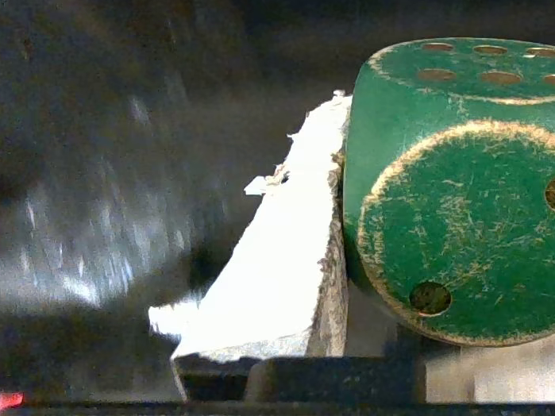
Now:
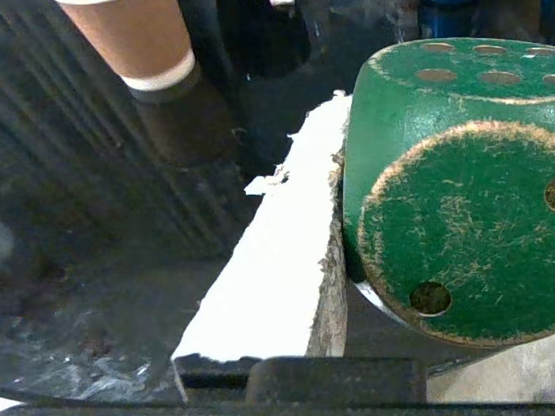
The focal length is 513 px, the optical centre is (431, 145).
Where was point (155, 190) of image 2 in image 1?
[75, 123]
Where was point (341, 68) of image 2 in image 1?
out of view
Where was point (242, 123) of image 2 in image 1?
[182, 27]
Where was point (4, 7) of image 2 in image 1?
out of view
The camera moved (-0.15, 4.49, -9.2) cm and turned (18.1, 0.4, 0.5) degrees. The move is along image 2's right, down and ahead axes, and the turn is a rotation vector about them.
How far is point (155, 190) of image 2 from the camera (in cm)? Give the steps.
Same point in image 1: (75, 123)
Lens distortion: small
With the camera's turn undone = (75, 123) rotated by (-18.1, -0.4, -0.5) degrees = (56, 292)
Parallax in y = 292 - 190 = 102 px
Pixels from centre = 292 - 145 = 147 px
Depth = (focal length × move down - pixels from centre × move ahead) / parallax = (513 × 4.49 - 147 × (-9.2)) / 102 = (2303.37 - (-1352.4)) / 102 = 3655.77 / 102 = 35.8 cm
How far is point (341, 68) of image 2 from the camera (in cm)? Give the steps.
Same point in image 1: out of view, so can't triangulate
Estimated depth ≈ 42.9 cm
